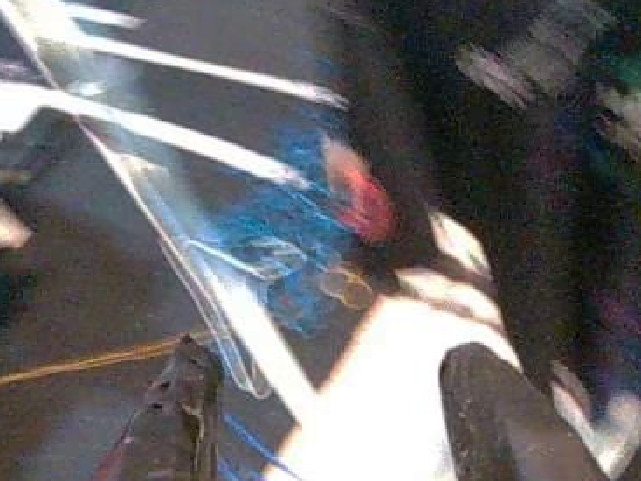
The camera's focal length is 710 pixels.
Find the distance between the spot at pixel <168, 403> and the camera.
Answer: I'd estimate 8.6 centimeters.
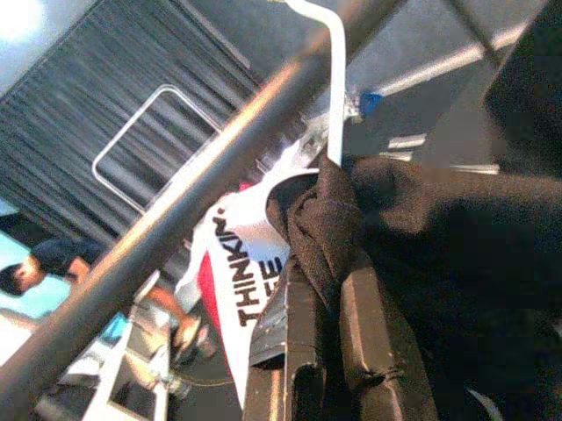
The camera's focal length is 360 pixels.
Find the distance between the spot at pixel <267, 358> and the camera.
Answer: I'd estimate 6.6 centimeters.
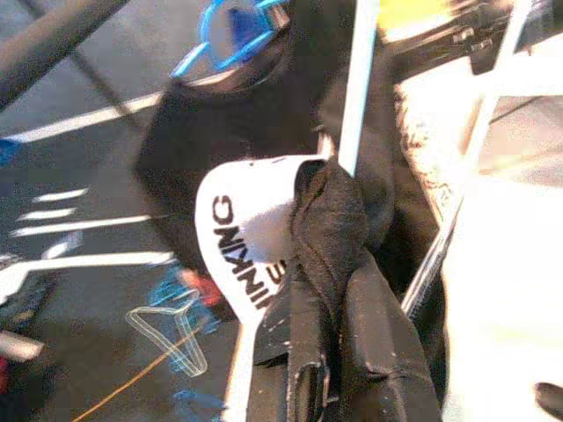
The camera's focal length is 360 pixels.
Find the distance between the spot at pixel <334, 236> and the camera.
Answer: I'd estimate 8.1 centimeters.
